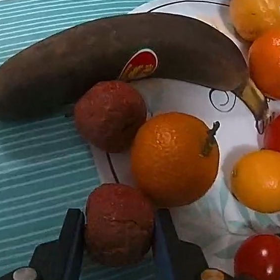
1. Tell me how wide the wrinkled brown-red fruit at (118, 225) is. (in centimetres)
2.4 cm
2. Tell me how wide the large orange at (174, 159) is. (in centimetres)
3.6 cm
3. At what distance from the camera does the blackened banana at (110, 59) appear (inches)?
5.2 in
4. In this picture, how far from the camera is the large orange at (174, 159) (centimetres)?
11.2 cm
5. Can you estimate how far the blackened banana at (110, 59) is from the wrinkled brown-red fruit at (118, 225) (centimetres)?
7.1 cm
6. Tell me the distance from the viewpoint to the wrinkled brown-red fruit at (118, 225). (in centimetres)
10.2 cm
